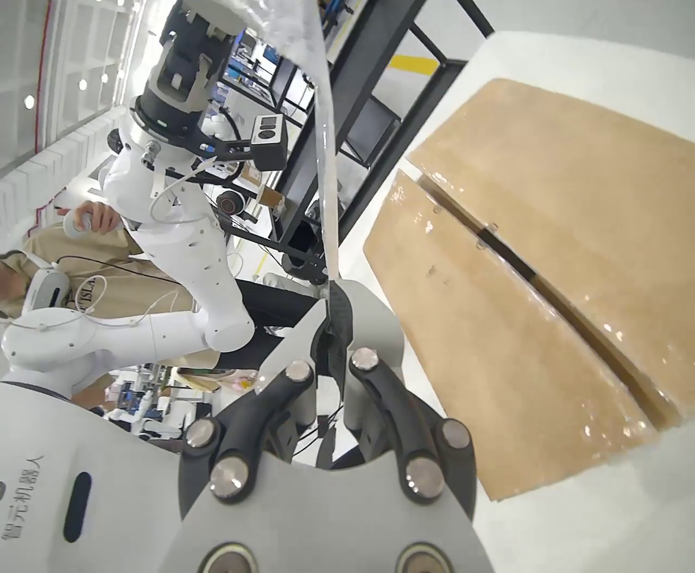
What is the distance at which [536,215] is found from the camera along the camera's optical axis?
18.1 centimetres

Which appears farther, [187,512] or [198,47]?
[198,47]

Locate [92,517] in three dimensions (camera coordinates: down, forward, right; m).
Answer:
(0.238, 0.238, -0.251)

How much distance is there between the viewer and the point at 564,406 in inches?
5.81

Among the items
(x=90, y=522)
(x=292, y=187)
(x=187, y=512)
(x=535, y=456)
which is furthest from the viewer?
(x=292, y=187)

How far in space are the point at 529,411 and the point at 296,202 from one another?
803 mm

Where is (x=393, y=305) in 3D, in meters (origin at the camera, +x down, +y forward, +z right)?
(0.027, 0.312, 0.064)

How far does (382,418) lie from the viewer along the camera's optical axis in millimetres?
70

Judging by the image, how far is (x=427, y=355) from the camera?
253mm

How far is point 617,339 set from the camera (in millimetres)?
123

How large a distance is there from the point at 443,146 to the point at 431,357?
21.9 cm

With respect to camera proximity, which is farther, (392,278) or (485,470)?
(392,278)

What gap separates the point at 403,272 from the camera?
302 millimetres

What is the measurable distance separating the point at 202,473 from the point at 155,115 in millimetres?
315

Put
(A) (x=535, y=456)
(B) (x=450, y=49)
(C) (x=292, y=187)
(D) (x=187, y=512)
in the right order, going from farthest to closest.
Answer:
(B) (x=450, y=49) > (C) (x=292, y=187) > (A) (x=535, y=456) > (D) (x=187, y=512)

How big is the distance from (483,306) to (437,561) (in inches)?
7.66

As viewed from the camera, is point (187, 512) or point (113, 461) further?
point (113, 461)

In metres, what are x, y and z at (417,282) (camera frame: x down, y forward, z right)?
(0.000, 0.279, 0.083)

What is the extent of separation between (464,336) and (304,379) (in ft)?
0.602

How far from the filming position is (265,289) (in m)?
1.079

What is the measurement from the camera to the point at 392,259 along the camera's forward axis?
324 millimetres

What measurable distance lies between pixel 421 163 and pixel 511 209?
0.419 ft

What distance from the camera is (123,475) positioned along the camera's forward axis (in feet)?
0.946
